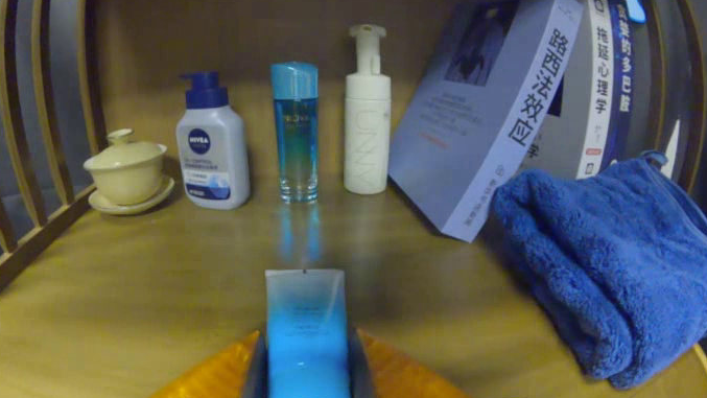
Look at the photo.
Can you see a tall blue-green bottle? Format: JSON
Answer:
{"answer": true}
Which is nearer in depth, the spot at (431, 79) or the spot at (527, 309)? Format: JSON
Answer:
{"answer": "spot at (527, 309)"}
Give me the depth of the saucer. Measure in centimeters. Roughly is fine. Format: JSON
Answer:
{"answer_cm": 26}
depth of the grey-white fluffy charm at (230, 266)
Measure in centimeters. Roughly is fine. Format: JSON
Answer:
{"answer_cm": null}
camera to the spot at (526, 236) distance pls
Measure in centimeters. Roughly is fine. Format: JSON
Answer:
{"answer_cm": 20}
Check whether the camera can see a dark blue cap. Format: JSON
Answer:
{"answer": true}
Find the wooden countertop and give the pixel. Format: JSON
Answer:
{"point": [135, 309]}
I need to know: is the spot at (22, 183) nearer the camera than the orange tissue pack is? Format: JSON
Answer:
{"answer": null}
